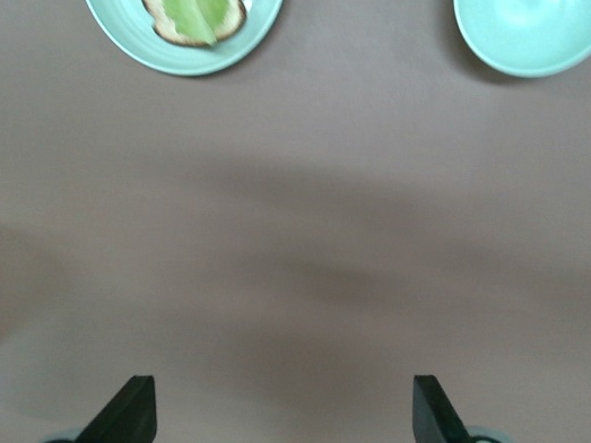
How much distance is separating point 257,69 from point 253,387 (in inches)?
14.65

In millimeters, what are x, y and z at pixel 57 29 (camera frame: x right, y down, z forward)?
(-246, -198, 458)

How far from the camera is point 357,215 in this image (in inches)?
18.47

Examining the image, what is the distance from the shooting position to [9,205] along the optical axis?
0.52 metres

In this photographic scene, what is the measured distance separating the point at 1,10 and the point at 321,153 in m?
0.36

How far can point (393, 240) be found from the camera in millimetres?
471

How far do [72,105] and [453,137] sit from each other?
403 mm

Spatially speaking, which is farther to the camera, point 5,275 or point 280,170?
point 5,275

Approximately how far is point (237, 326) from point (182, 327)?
0.225 ft

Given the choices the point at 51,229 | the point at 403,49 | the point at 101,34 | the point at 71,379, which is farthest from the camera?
the point at 71,379

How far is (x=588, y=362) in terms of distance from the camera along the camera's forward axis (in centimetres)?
48.0

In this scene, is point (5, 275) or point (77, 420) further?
point (77, 420)

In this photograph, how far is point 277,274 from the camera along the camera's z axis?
499 millimetres

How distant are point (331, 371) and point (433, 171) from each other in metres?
0.26

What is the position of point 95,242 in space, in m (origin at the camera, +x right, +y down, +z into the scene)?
(-0.232, 0.024, 0.518)

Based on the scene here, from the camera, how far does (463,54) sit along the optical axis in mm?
414

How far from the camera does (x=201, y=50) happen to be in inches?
17.19

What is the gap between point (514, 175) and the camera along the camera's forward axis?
0.44 meters

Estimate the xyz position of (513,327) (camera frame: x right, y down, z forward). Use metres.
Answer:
(0.245, 0.119, 0.481)

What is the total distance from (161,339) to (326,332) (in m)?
0.20

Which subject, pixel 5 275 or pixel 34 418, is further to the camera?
pixel 34 418

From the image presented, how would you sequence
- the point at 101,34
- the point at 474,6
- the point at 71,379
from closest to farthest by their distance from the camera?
the point at 474,6
the point at 101,34
the point at 71,379

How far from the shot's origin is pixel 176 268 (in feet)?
1.68
